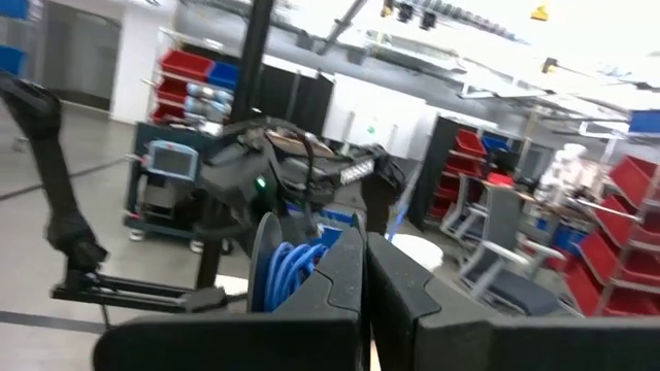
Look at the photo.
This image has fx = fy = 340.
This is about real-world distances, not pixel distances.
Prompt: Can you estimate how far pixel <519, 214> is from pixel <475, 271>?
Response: 2.3 feet.

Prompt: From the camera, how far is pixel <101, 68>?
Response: 17.3 feet.

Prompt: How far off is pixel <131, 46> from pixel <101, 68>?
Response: 2.2 feet.

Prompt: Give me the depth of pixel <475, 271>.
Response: 6.9 feet.

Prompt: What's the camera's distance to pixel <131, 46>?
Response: 16.7 feet.

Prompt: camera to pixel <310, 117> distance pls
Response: 13.3 feet.

